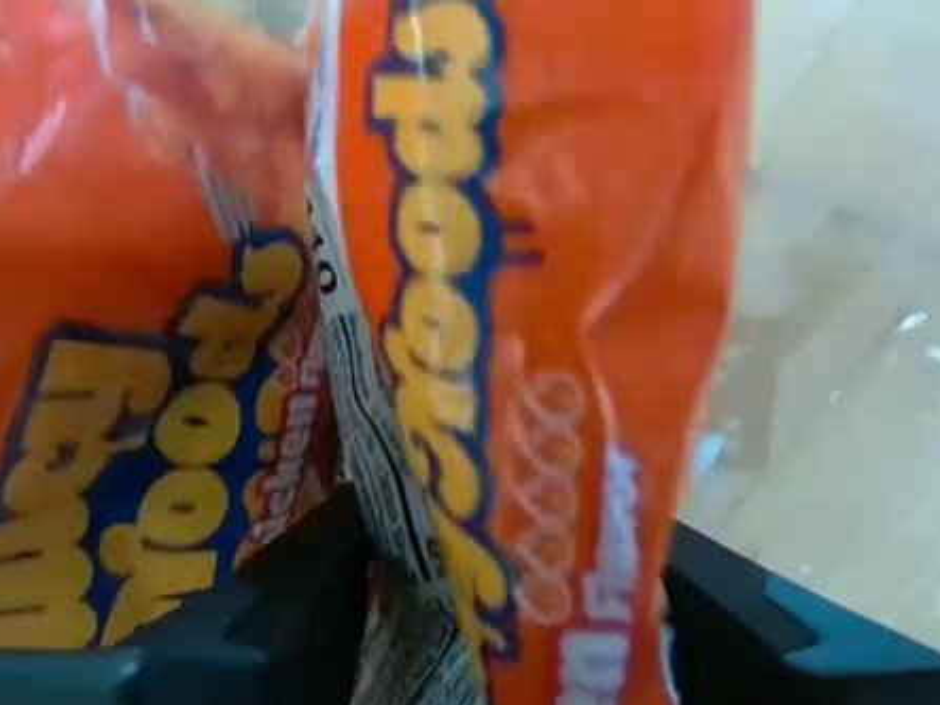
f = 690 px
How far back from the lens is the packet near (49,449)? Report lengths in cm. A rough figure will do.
About 7 cm.
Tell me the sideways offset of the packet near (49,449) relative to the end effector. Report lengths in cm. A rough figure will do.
Left 5 cm.
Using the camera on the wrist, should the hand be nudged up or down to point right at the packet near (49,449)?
Up.
